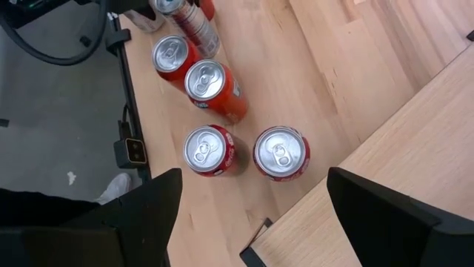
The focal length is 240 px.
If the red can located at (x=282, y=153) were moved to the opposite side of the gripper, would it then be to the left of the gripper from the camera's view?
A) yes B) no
A
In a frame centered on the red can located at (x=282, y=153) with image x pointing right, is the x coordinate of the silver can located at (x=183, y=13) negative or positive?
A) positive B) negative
B
